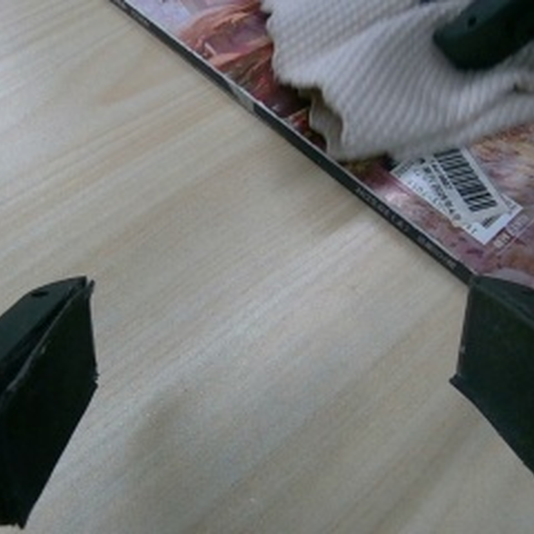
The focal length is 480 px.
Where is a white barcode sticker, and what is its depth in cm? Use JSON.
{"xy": [446, 176], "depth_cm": 15.0}
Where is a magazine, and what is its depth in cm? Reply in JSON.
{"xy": [517, 205], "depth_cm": 14.4}
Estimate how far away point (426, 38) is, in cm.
15.6
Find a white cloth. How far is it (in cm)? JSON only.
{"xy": [401, 105], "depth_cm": 15.2}
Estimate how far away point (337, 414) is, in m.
0.12
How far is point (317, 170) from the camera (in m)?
0.16
